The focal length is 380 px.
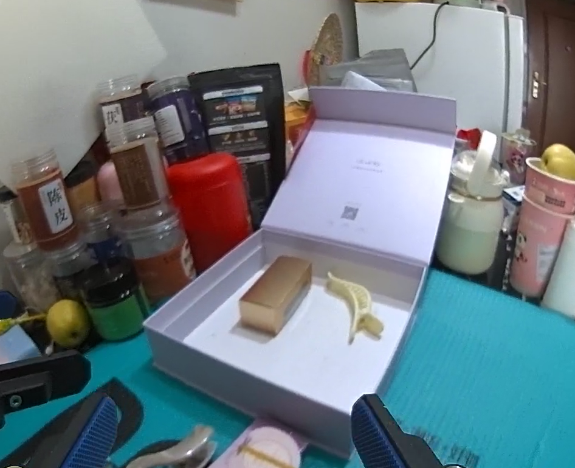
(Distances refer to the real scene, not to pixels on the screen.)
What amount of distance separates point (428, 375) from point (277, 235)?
0.255 m

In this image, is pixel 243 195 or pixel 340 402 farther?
pixel 243 195

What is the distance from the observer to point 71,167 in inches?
16.53

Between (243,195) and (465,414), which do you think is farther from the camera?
(243,195)

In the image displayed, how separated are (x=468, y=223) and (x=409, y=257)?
0.114 metres

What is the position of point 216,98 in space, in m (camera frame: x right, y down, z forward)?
(-0.098, -0.201, 0.519)

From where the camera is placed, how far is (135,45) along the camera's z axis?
0.491 metres

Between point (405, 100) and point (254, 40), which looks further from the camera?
point (254, 40)

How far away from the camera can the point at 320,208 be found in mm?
483

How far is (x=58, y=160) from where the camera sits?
0.404 m

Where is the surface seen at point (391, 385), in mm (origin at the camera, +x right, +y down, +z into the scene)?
(103, 139, 325)

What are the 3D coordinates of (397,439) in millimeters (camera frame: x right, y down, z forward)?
(30, 51, 84)

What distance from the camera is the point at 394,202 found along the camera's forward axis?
17.93 inches

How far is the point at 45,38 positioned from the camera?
14.30 inches

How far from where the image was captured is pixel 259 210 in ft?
1.883

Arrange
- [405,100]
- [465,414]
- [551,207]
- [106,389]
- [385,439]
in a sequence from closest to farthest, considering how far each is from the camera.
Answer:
[385,439]
[465,414]
[106,389]
[551,207]
[405,100]

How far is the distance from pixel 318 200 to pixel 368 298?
0.493 feet

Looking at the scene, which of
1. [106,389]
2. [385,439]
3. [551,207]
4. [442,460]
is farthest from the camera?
[551,207]

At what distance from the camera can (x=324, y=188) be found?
49.8 cm

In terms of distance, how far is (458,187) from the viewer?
0.451 m

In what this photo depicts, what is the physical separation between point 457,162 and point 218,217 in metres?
0.328

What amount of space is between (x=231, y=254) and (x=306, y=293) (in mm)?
100

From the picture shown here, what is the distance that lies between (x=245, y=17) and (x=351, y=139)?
43.8 centimetres
